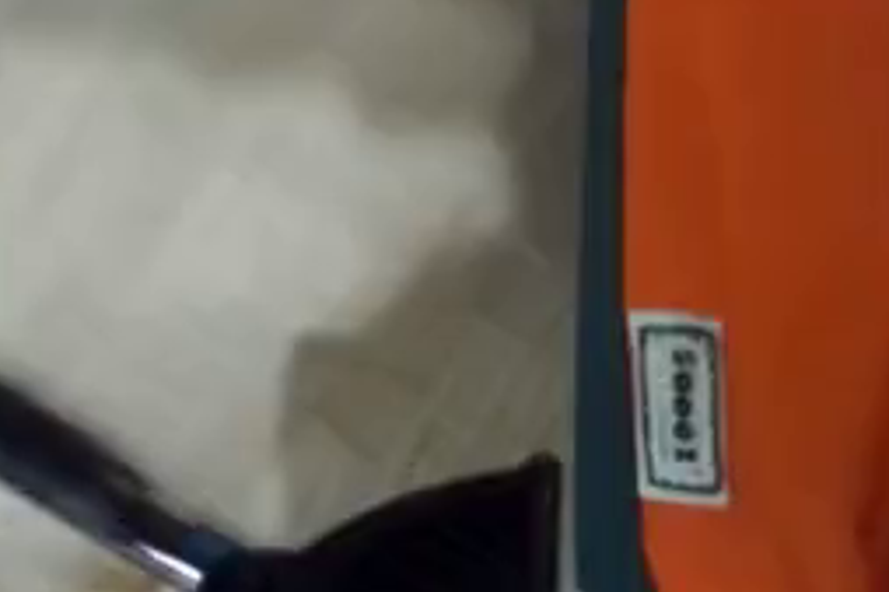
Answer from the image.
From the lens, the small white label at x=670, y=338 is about 24.3 centimeters away.
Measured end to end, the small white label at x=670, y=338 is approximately 3.7 centimeters.
